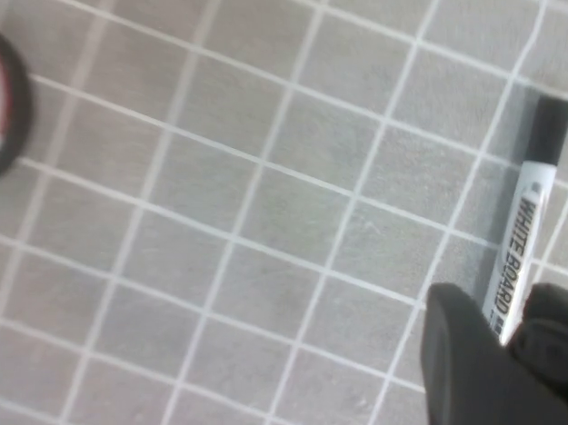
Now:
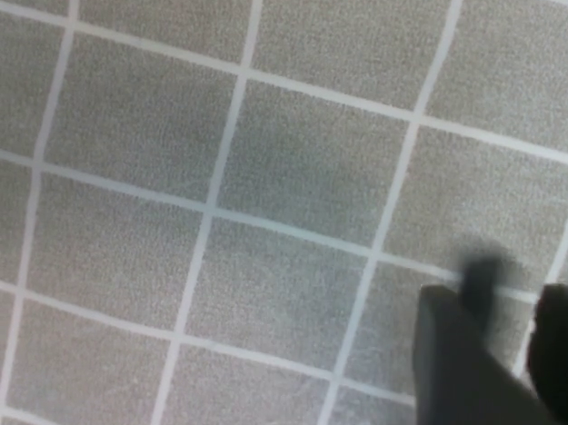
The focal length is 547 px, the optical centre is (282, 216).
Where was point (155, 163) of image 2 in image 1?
[257, 53]
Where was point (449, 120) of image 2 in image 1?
[434, 40]
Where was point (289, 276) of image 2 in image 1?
[331, 130]
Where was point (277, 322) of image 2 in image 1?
[321, 159]
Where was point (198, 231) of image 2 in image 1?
[278, 97]
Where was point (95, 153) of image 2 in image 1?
[221, 43]
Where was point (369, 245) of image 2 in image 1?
[381, 114]
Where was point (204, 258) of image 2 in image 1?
[280, 115]
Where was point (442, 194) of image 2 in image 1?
[427, 85]
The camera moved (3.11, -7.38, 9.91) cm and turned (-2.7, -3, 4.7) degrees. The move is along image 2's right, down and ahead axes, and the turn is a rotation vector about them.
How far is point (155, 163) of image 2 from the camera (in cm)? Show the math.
Same point in image 1: (257, 53)
Lens distortion: small
Corrected for the turn = (257, 53) rotated by (2.7, 3, -4.7) degrees = (271, 26)
Parallax in y = 26 - 163 = -137 px
Pixels from centre = 26 - 216 = -190 px
Depth = (focal length × move down - pixels from centre × move ahead) / parallax = (547 × (-7.38) - (-190) × 9.91) / (-137) = (-4036.86 - (-1882.9)) / (-137) = -2153.96 / (-137) = 15.7 cm
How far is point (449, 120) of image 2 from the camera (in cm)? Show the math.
Same point in image 1: (434, 40)
Lens distortion: small
Corrected for the turn = (434, 40) rotated by (2.7, 3, -4.7) degrees = (452, -5)
Parallax in y = -5 - 120 = -125 px
Pixels from centre = -5 - 216 = -221 px
Depth = (focal length × move down - pixels from centre × move ahead) / parallax = (547 × (-7.38) - (-221) × 9.91) / (-125) = (-4036.86 - (-2190.11)) / (-125) = -1846.75 / (-125) = 14.8 cm
